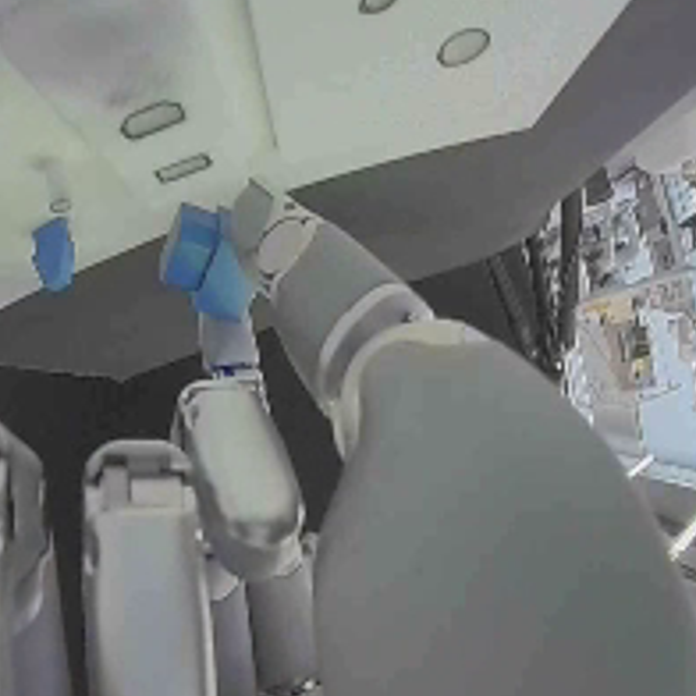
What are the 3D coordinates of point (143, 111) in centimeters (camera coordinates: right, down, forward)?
(-7.1, -6.8, 15.3)

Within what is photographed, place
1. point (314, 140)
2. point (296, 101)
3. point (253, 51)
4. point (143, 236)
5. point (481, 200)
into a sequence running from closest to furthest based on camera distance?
point (253, 51), point (296, 101), point (314, 140), point (143, 236), point (481, 200)

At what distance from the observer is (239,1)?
0.13 m

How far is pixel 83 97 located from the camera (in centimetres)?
13.3

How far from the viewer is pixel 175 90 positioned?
0.495ft

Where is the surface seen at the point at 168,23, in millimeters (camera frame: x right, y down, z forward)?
(-51, -77, 123)

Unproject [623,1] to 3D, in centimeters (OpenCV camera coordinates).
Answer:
(12.1, -12.5, 17.4)

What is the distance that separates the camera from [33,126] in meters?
0.14

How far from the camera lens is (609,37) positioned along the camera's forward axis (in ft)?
0.66

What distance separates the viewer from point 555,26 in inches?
6.99

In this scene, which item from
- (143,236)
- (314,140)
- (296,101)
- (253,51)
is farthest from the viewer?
(143,236)

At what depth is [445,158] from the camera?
30.4 centimetres

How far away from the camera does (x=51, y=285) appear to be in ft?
0.68

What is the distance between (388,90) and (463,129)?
80mm

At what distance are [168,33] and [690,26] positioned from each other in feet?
0.83

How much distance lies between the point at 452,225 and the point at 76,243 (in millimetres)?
349

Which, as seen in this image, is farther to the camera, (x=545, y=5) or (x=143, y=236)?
(x=143, y=236)

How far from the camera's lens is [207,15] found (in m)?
0.13

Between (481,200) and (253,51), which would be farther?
(481,200)

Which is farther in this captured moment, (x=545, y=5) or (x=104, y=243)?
(x=104, y=243)

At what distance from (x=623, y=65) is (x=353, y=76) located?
17.0 cm

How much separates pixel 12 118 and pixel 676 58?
332 mm

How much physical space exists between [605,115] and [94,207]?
0.32 meters
